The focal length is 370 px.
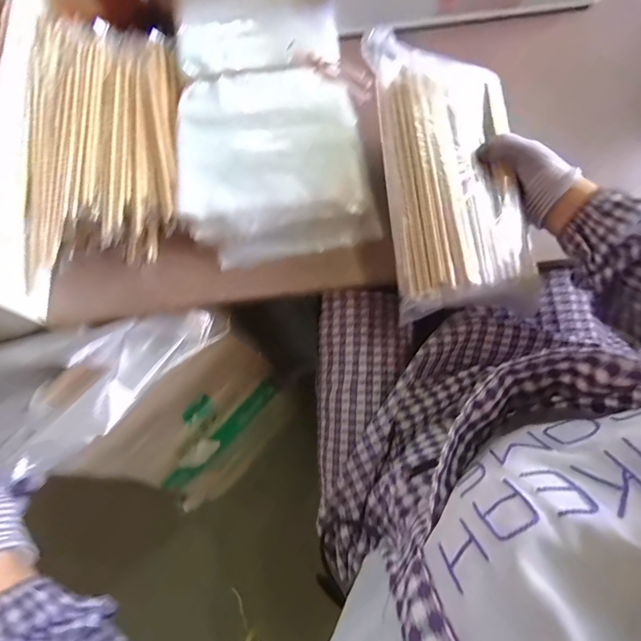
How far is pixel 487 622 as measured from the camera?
0.489 ft

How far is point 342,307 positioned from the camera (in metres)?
0.459

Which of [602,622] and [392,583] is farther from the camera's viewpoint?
[392,583]

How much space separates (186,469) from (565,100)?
2.796ft

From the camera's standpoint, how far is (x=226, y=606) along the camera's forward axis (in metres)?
0.839

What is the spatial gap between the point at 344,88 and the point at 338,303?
281 mm

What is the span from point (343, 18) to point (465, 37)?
19.2 centimetres

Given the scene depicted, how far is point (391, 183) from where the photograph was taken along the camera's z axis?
40.3cm

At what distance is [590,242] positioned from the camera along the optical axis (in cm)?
35.7

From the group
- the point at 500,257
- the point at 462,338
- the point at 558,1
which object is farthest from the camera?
the point at 558,1

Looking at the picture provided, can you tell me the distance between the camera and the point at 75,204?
0.416 meters

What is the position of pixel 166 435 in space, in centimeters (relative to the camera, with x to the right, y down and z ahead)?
(-22.6, 16.9, 54.5)

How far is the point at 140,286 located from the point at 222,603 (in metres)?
0.791

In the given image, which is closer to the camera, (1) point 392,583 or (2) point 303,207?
(1) point 392,583

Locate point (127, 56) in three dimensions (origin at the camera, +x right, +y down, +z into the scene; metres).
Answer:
(-0.252, -0.344, 0.483)

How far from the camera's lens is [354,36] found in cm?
52.9

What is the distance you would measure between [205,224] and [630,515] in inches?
16.88

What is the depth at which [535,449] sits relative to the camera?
0.705 ft

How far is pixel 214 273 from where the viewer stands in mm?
446

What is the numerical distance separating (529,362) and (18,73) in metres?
0.633

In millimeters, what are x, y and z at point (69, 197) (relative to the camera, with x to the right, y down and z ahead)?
(-288, -141, 426)

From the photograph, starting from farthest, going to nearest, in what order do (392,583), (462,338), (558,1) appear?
(558,1)
(462,338)
(392,583)

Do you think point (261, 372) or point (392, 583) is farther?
point (261, 372)
